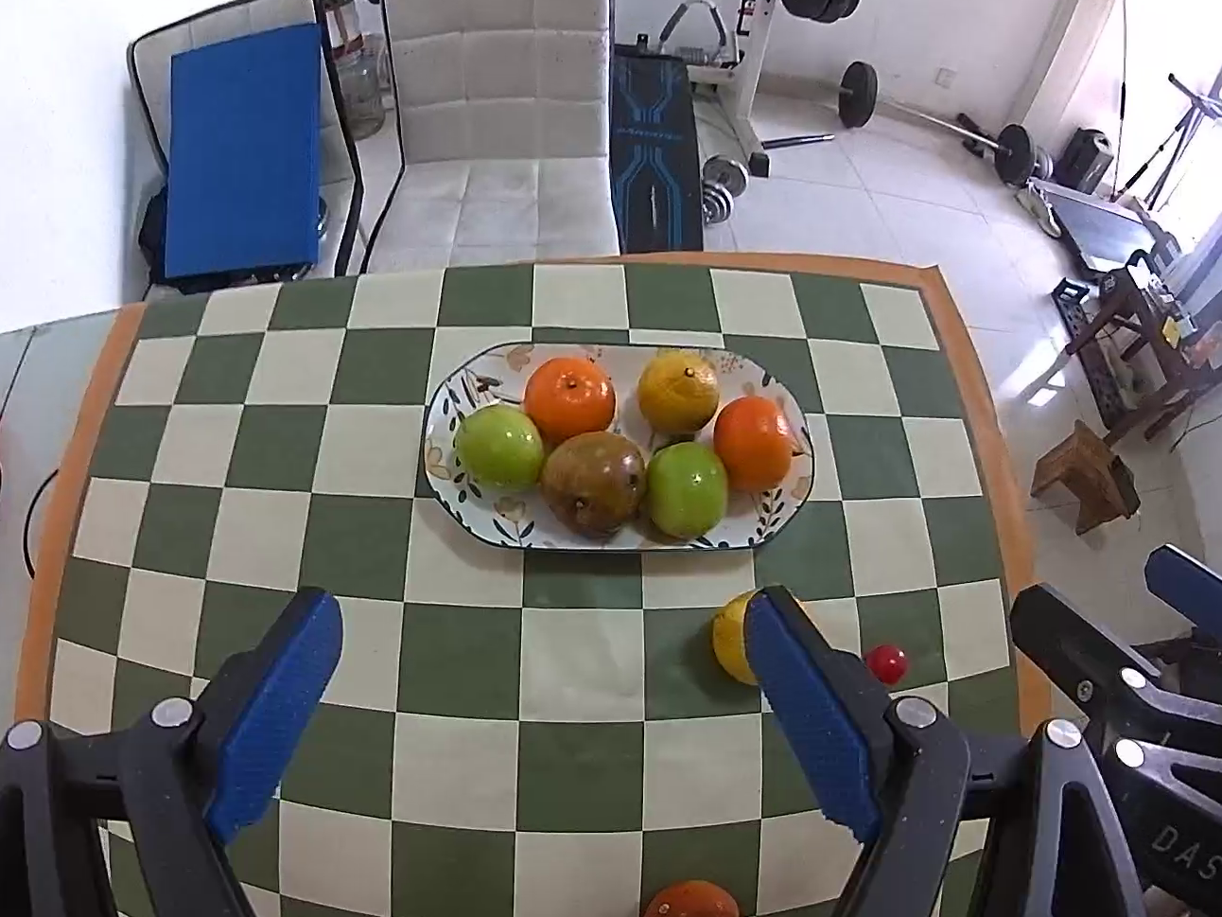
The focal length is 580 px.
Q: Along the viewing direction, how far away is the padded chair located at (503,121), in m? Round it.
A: It's roughly 0.97 meters from the lens.
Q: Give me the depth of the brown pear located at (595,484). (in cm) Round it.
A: Depth: 33 centimeters.
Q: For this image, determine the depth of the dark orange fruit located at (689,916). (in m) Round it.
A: Looks like 0.23 meters.
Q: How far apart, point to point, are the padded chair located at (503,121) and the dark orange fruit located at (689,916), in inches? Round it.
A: Close to 45 inches.
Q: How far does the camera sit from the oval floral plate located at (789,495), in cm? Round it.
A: Its depth is about 38 centimeters.
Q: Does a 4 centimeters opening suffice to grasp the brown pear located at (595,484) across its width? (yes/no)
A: No.
